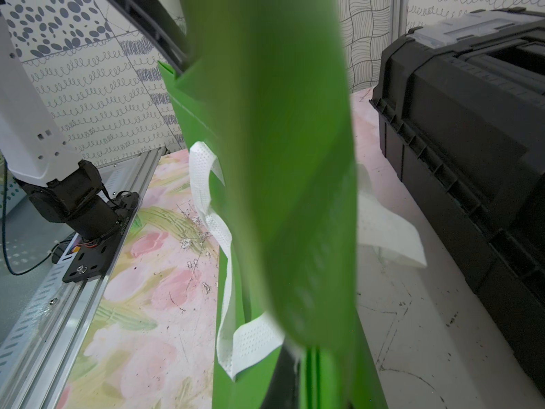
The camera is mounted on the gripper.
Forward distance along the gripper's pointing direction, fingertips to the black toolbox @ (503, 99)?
131 millimetres or so.
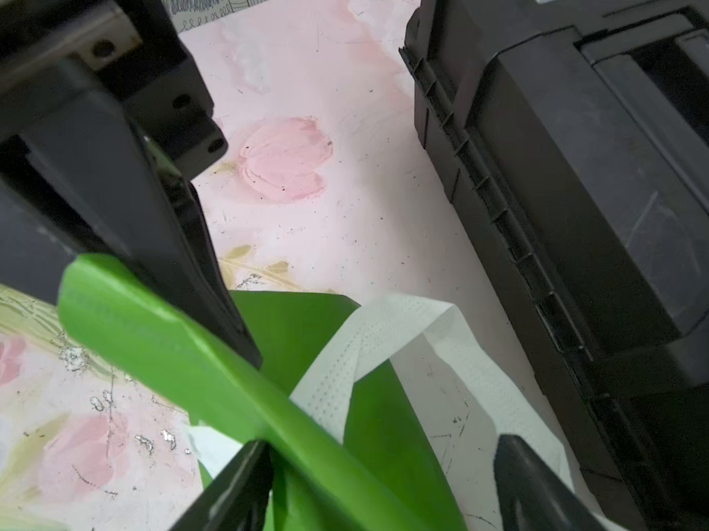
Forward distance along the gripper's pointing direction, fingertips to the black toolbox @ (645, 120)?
115 millimetres or so.
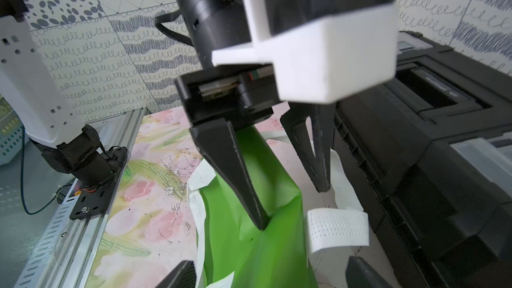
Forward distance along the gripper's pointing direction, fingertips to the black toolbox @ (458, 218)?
58 millimetres or so.
